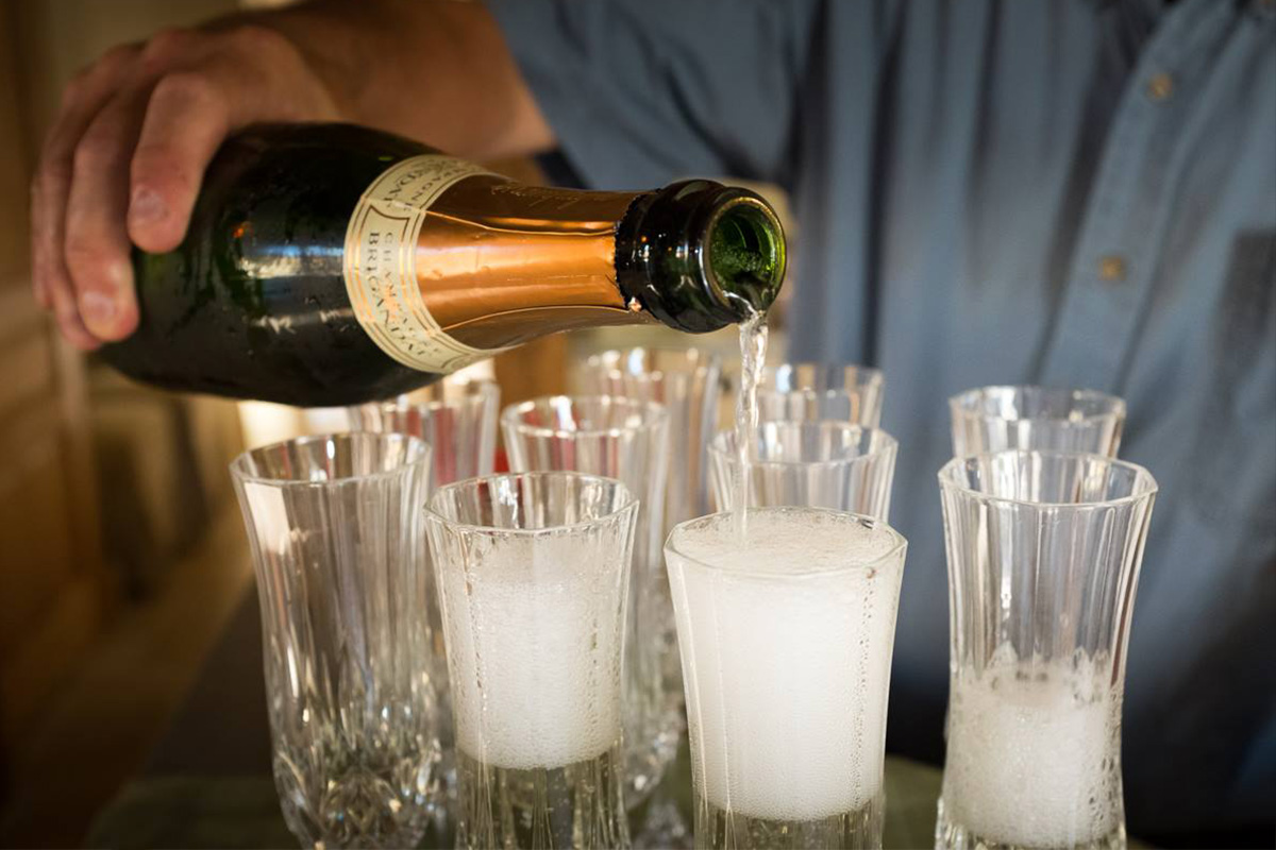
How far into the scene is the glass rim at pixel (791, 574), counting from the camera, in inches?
approximately 18.0 in

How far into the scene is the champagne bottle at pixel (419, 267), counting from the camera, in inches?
approximately 21.6 in

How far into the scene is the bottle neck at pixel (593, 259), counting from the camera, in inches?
approximately 20.5 in

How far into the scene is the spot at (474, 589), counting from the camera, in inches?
approximately 19.3 in

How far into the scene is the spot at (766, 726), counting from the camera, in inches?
approximately 18.6 in

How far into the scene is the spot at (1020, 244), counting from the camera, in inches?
approximately 31.5 in

